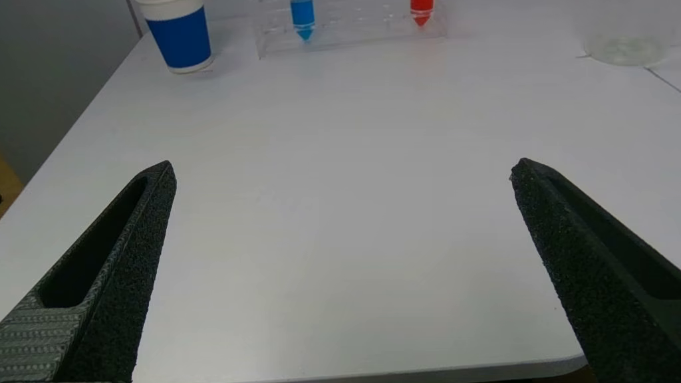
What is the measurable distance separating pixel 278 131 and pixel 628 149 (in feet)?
0.952

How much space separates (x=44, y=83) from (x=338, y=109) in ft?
2.334

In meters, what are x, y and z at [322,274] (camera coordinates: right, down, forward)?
(-0.012, 0.053, 0.275)

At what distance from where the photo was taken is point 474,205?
1.022ft

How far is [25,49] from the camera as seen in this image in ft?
2.488

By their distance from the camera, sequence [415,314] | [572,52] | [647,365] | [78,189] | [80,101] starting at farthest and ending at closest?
[80,101] → [572,52] → [78,189] → [415,314] → [647,365]

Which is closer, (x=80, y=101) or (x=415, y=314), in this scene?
(x=415, y=314)

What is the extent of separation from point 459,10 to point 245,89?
32.8cm

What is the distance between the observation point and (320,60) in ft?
1.692

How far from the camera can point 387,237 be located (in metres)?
0.295

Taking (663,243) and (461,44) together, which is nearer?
(663,243)

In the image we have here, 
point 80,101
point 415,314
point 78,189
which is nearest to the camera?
point 415,314

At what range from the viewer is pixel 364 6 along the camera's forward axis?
1.808 feet

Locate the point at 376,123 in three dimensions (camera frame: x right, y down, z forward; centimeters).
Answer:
(3.2, -6.4, 40.2)

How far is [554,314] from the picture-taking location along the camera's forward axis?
0.243m

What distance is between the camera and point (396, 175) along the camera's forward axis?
34.3 cm

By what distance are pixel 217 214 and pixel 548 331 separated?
0.231 metres

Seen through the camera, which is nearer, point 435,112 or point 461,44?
point 435,112

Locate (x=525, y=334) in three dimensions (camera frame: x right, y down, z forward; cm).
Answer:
(9.8, 7.6, 23.5)

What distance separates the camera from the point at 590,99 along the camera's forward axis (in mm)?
403

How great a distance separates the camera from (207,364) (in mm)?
235

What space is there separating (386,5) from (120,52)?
20.36 inches

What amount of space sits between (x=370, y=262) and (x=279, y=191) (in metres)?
0.101
